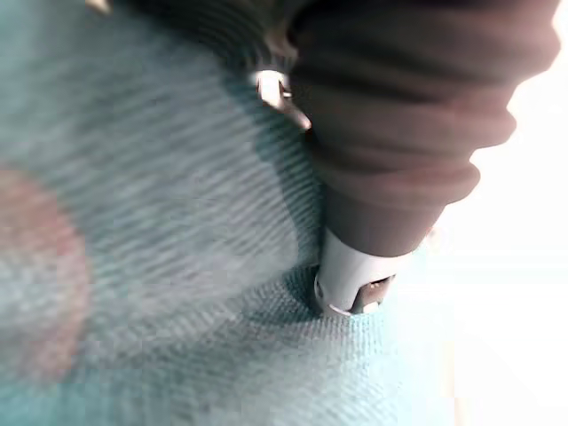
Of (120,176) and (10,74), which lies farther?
(120,176)

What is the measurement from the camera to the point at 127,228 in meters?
0.094

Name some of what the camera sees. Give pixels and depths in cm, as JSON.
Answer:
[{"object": "teal cushion", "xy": [152, 231], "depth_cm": 10.5}]

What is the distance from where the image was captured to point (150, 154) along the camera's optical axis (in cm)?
9.9

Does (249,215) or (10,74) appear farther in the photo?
(249,215)

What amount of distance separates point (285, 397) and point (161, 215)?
0.091 metres

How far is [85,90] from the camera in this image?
8.0cm

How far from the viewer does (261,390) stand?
11.4cm

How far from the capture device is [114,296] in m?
0.095

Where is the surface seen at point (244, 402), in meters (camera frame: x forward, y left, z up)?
(0.110, 0.019, -0.074)

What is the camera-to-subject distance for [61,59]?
0.075 metres

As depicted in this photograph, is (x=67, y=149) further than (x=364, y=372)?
No

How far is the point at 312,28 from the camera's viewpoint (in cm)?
9.0

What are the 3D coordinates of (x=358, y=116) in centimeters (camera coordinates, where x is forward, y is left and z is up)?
(9.7, -2.4, 3.7)

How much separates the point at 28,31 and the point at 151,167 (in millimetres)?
47

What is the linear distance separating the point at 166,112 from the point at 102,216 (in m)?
0.044

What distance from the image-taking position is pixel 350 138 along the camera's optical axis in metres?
0.104

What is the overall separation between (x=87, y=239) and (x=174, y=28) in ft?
0.249
